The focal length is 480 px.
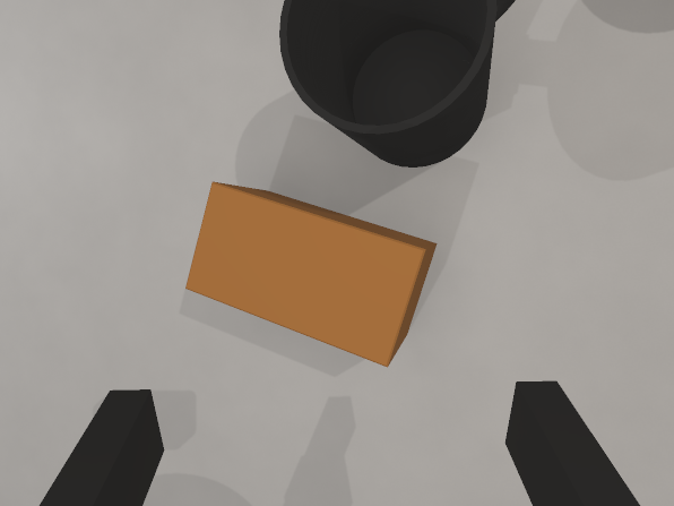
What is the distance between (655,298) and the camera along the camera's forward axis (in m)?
0.243

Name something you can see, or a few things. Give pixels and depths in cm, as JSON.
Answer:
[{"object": "mug", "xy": [395, 61], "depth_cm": 26.8}, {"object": "block", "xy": [310, 269], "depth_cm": 22.1}]

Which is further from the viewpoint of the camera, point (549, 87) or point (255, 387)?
point (255, 387)

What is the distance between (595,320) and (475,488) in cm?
11.6

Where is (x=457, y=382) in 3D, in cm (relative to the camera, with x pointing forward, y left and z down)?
(27.2, -6.9, 7.4)

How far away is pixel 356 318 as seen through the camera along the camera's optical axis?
0.709 feet

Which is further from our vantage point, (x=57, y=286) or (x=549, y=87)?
(x=57, y=286)

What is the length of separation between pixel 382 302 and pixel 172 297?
0.172 metres

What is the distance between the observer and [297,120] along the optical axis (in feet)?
0.951

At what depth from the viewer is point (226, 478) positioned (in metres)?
0.318

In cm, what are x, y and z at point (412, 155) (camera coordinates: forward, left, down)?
(22.7, -3.6, -4.6)

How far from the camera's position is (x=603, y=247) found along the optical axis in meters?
0.248

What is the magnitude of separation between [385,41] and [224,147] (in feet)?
0.385

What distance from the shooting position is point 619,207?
0.804ft

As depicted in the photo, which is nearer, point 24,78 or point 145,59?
point 145,59

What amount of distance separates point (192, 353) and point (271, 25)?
217mm

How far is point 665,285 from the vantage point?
0.241m

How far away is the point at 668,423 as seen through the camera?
0.244m
